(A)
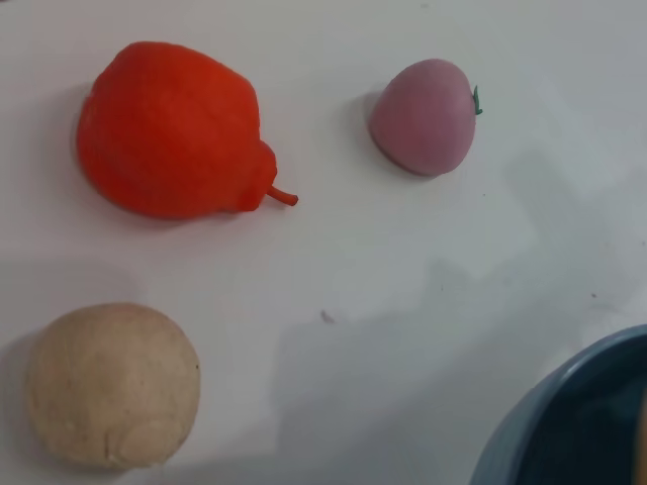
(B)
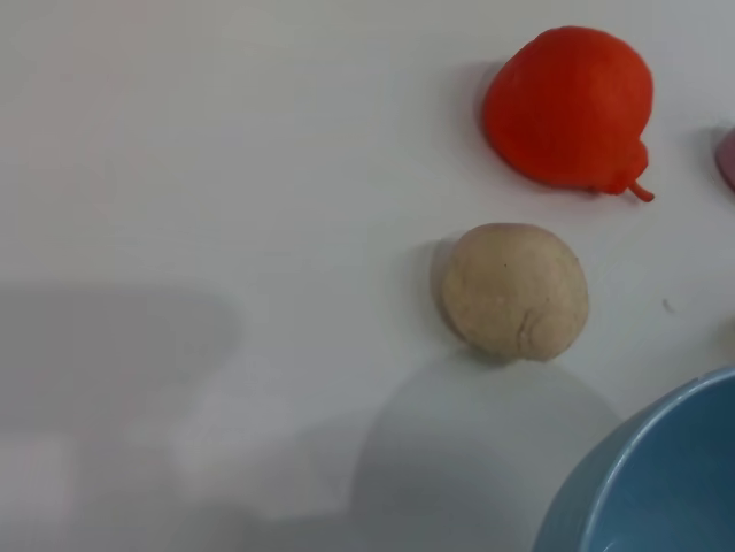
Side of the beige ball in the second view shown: right.
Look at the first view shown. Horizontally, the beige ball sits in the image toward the left.
